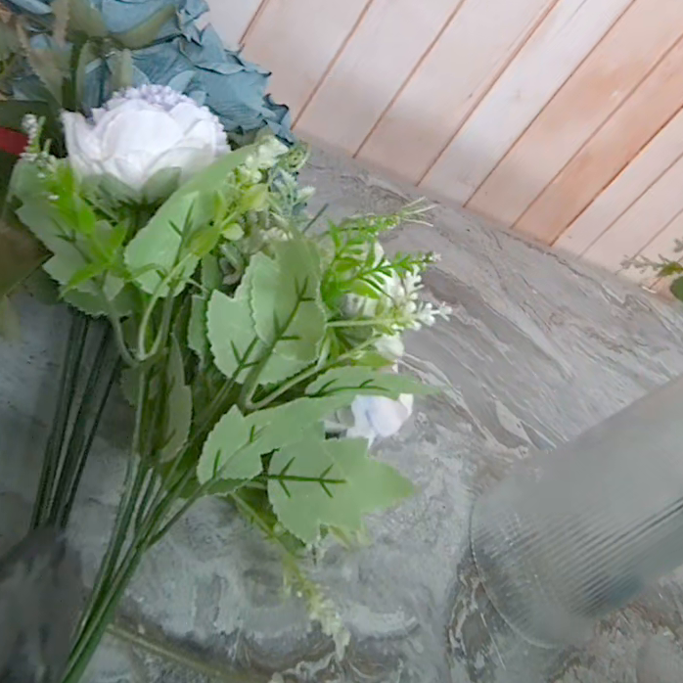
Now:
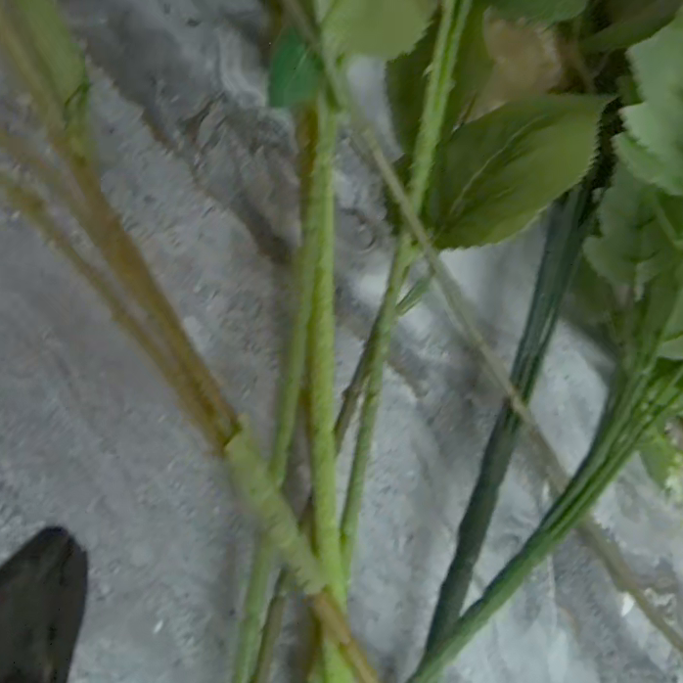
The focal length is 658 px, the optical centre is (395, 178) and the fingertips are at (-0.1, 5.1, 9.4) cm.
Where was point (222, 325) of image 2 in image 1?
out of view
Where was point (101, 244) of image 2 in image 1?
out of view
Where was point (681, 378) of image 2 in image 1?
[172, 475]
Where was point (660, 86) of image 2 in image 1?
[52, 238]
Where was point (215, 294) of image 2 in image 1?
out of view
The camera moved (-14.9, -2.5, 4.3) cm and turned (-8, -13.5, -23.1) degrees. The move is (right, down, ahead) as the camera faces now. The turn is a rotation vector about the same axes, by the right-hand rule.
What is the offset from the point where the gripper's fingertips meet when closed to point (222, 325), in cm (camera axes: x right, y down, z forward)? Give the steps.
In image 1: out of view, so can't triangulate
Depth by eye ≈ 19.8 cm
Right of the camera ≈ -5.2 cm
Down from the camera ≈ 4.1 cm
Offset = (right, down, depth) - fingertips = (-5.2, 4.1, 19.8) - (-0.1, 5.1, 9.4) = (-5.1, -1.0, 10.4) cm
Would closing now pinch that exact spot? no
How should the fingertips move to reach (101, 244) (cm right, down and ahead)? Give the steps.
In image 1: out of view, so can't triangulate
Depth by eye ≈ 17.7 cm
Right of the camera ≈ -7.9 cm
Down from the camera ≈ 1.6 cm
Offset = (right, down, depth) - fingertips = (-7.9, 1.6, 17.7) - (-0.1, 5.1, 9.4) = (-7.8, -3.5, 8.3) cm
Would closing now pinch that exact spot? no
